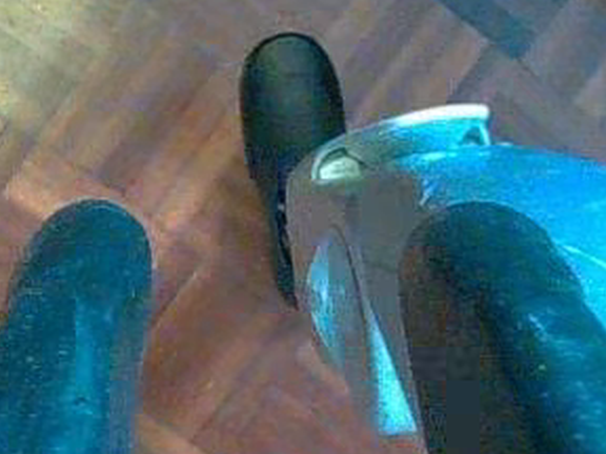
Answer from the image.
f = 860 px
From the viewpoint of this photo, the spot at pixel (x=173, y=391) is 0.645 m away.
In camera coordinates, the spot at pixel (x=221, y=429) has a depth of 0.655 m.
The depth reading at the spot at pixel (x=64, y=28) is 0.590 m.
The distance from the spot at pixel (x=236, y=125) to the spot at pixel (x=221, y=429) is 0.236 m.
